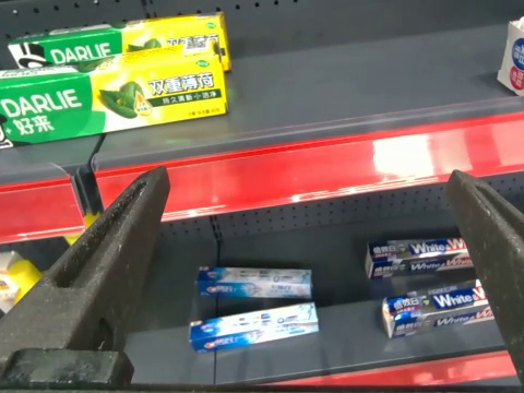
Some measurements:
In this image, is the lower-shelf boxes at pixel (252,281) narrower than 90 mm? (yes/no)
yes

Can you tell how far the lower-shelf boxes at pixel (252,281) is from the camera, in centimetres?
approx. 59.5 cm

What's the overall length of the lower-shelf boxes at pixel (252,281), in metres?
approx. 0.193 m

